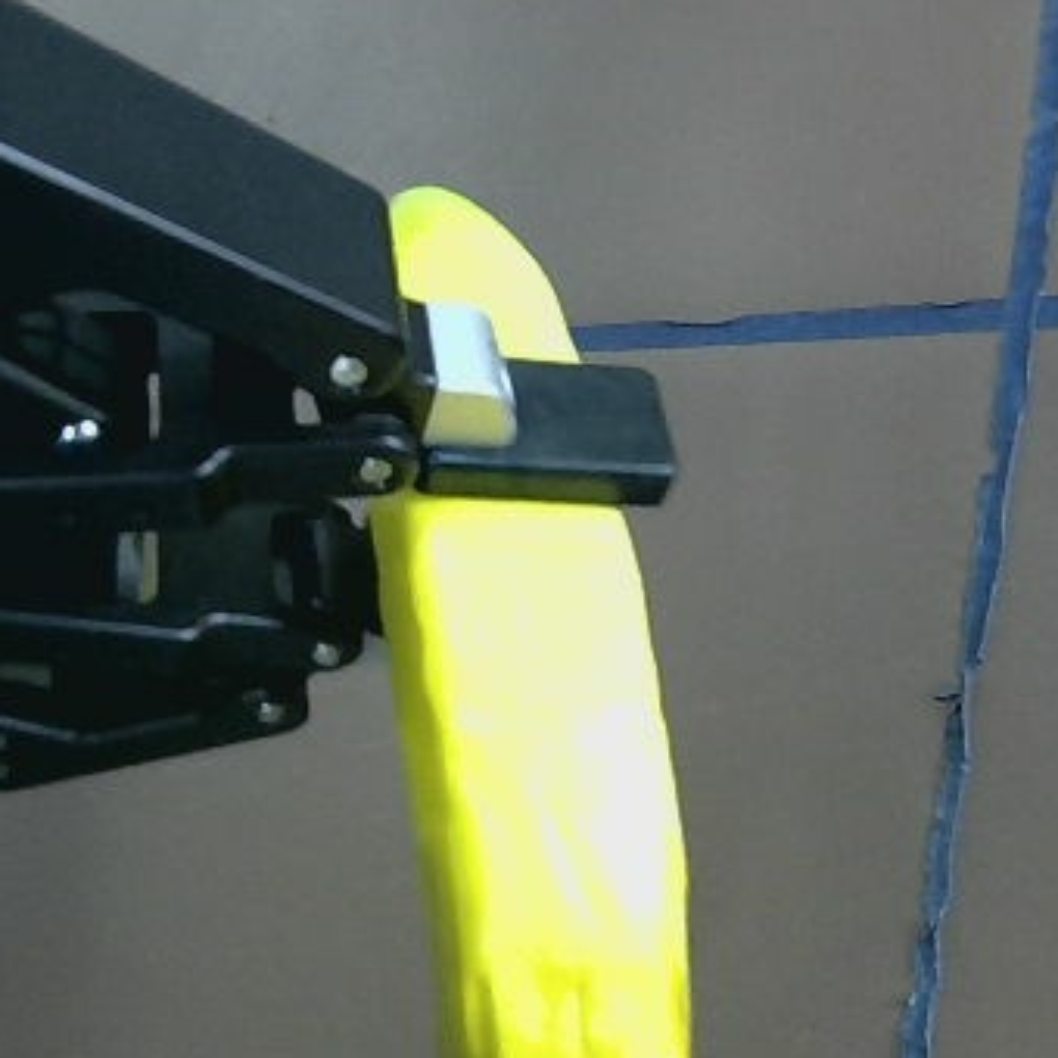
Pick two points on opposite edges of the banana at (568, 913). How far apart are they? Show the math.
Physical size ≈ 3.6 cm
Edge pixels: (432, 923), (684, 906)
Size in pixels = √((684 - 432)² + (923 - 906)²) = 253 px
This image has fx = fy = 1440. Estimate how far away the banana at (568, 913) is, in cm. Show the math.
Depth = focal length · physical size / size in pixels = 1440 · 3.6 / 253 = 20.5 cm
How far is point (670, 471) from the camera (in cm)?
21.7
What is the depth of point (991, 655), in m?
0.382
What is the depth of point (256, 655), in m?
0.216
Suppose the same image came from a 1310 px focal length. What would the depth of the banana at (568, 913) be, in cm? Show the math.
Depth = focal length · physical size / size in pixels = 1310 · 3.6 / 253 = 18.6 cm
